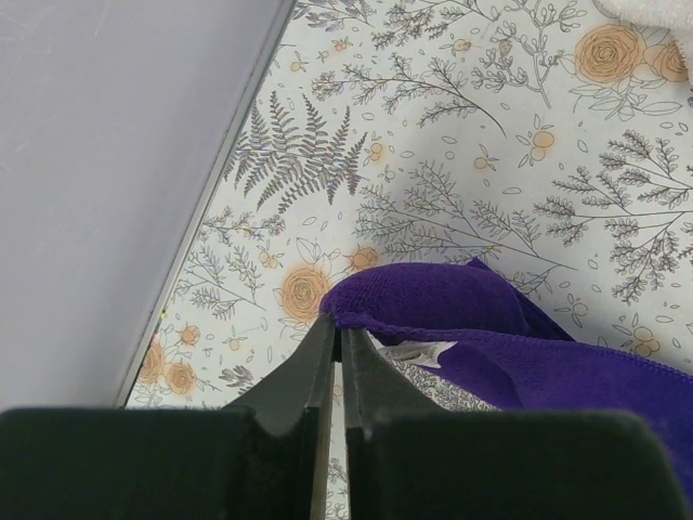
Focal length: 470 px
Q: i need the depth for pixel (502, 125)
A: approximately 0.319 m
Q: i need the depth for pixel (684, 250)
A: approximately 0.272 m
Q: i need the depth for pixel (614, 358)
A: approximately 0.248 m
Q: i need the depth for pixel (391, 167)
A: approximately 0.346 m
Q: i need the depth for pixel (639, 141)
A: approximately 0.286 m
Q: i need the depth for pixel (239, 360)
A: approximately 0.382 m
